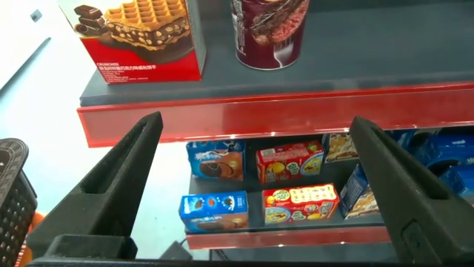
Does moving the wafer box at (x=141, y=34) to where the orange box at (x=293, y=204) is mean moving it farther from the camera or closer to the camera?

Farther

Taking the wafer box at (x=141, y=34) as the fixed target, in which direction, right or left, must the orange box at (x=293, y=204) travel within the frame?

Left

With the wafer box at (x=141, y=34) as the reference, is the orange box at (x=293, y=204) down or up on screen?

Down

